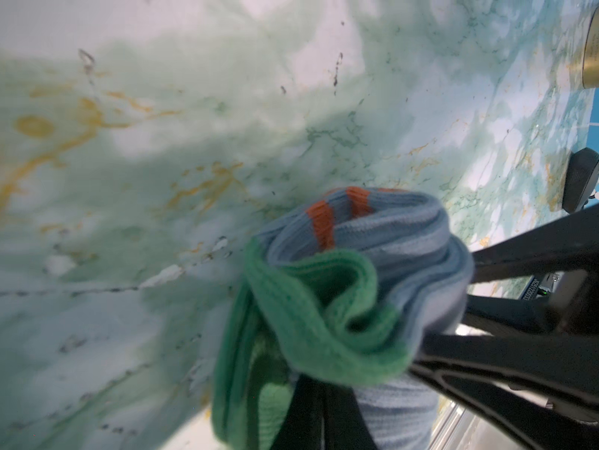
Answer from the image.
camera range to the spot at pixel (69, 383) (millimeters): 72
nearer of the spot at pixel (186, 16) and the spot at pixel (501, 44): spot at pixel (186, 16)
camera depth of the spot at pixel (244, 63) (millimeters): 76
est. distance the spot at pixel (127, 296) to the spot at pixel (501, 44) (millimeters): 252
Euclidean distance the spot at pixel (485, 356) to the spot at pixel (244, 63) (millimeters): 105
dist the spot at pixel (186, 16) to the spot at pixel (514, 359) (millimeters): 120
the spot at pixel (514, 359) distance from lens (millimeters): 63
